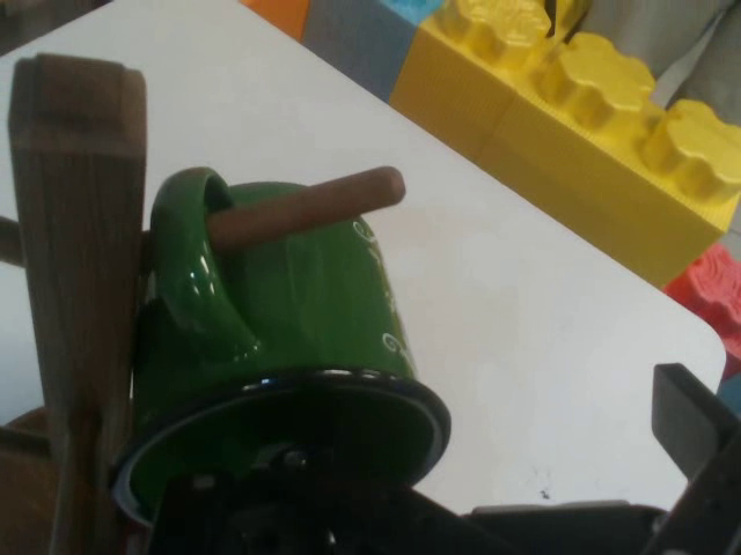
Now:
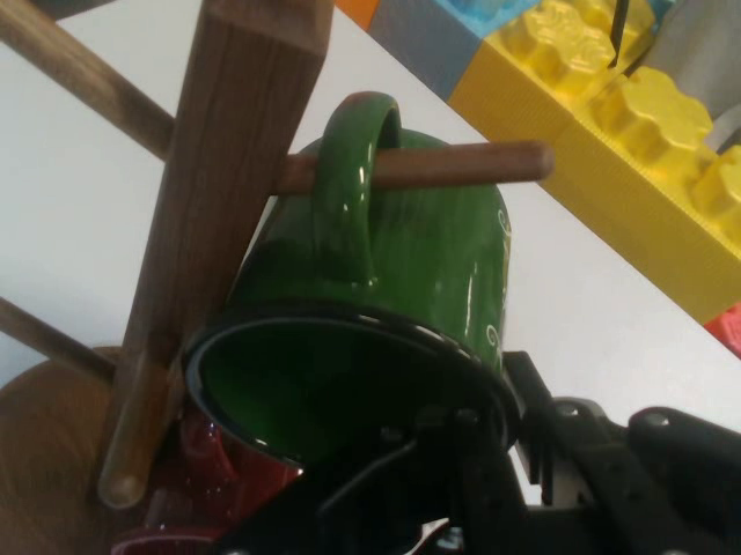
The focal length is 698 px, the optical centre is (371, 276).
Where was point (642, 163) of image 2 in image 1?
[589, 130]
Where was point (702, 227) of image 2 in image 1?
[655, 185]
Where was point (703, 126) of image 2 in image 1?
[645, 85]
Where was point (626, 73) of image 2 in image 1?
[565, 40]
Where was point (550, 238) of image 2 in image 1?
[500, 224]
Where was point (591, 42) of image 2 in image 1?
[525, 14]
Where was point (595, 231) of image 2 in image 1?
[554, 202]
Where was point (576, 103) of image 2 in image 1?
[517, 78]
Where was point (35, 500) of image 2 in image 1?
out of view
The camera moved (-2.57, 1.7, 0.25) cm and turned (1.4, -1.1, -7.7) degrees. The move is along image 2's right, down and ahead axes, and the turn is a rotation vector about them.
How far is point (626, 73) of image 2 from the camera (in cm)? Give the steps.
Match in image 1: (565, 40)
Lens distortion: small
Corrected for the turn = (565, 40) rotated by (-1.4, 1.1, 7.7) degrees = (607, 86)
Parallax in x = 607 - 626 = -19 px
Pixels from centre = 607 - 371 = 236 px
Depth = (focal length × move right - pixels from centre × move ahead) / parallax = (698 × (-2.57) - 236 × 0.25) / (-19) = (-1793.86 - 59) / (-19) = -1852.86 / (-19) = 97.5 cm
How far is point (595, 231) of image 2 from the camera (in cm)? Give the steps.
Match in image 1: (554, 202)
Lens distortion: small
Corrected for the turn = (554, 202) rotated by (-1.4, 1.1, 7.7) degrees = (575, 245)
Parallax in x = 575 - 595 = -20 px
Pixels from centre = 575 - 371 = 204 px
Depth = (focal length × move right - pixels from centre × move ahead) / parallax = (698 × (-2.57) - 204 × 0.25) / (-20) = (-1793.86 - 51) / (-20) = -1844.86 / (-20) = 92.2 cm
